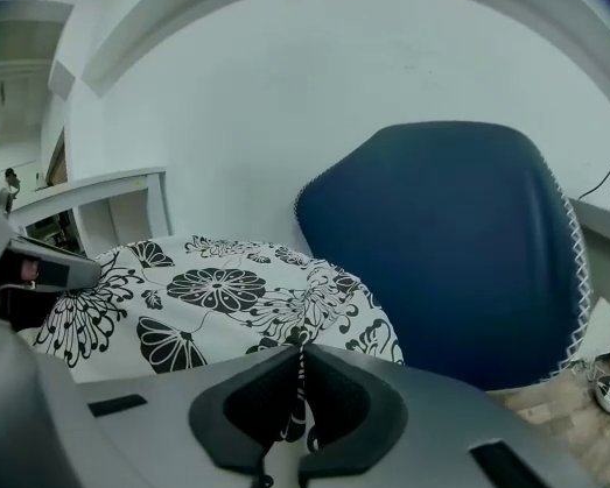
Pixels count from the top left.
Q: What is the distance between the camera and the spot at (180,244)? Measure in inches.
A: That's 8.4 in.
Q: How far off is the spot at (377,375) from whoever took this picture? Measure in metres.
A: 0.061 m or so.
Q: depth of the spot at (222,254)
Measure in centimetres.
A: 20.6 cm or so.
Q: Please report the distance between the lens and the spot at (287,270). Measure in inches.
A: Roughly 7.1 in.
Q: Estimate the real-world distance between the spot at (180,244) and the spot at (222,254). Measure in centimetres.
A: Roughly 7.0 cm in a straight line.
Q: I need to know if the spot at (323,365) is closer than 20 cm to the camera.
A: yes
